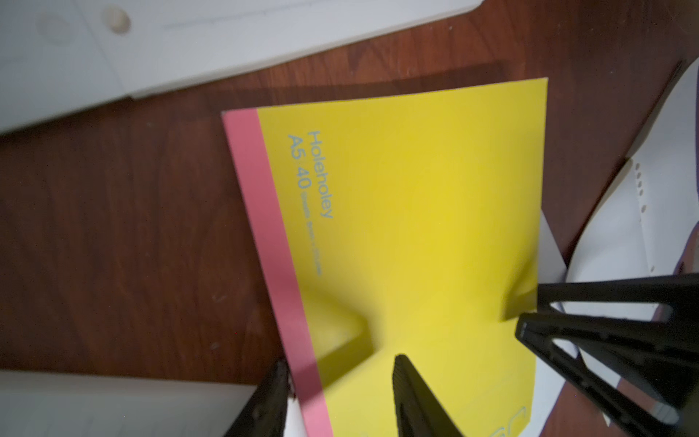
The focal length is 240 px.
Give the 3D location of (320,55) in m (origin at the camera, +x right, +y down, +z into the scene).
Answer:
(-0.009, -0.058, 0.090)

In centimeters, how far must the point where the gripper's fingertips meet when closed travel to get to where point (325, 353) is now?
1.0

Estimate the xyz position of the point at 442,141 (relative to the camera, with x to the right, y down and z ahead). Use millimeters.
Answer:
(44, -35, 109)

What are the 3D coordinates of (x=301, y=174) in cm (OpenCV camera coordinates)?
(-1.5, -1.6, 8.6)

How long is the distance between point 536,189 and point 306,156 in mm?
139

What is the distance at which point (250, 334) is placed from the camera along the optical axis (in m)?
0.090

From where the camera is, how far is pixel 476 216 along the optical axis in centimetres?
12.5

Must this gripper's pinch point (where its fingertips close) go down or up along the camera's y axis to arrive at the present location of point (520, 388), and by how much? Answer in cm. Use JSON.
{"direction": "down", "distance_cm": 5.8}

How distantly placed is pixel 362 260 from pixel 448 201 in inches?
1.99

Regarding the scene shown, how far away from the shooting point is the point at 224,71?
0.250 feet

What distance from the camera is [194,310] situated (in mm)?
82

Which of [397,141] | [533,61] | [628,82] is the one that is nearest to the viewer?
[397,141]

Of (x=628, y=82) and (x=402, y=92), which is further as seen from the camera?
(x=628, y=82)

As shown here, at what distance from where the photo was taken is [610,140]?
0.199 meters

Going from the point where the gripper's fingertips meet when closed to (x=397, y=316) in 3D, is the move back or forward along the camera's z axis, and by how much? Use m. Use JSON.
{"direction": "forward", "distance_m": 0.019}

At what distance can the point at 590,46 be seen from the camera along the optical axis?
170 mm

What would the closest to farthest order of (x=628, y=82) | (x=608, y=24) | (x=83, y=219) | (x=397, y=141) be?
1. (x=83, y=219)
2. (x=397, y=141)
3. (x=608, y=24)
4. (x=628, y=82)

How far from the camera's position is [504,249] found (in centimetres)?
14.0

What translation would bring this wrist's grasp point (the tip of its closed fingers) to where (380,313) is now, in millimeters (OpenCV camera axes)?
(16, -13, 14)

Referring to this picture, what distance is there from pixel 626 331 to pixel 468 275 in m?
0.068

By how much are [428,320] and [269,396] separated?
82mm

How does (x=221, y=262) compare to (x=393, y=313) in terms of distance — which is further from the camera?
(x=393, y=313)

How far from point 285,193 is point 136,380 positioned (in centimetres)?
7.2

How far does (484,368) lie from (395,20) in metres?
0.180

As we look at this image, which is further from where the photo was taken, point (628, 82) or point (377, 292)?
point (628, 82)

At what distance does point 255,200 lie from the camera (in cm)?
8.2

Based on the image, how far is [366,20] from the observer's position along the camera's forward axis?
94 millimetres
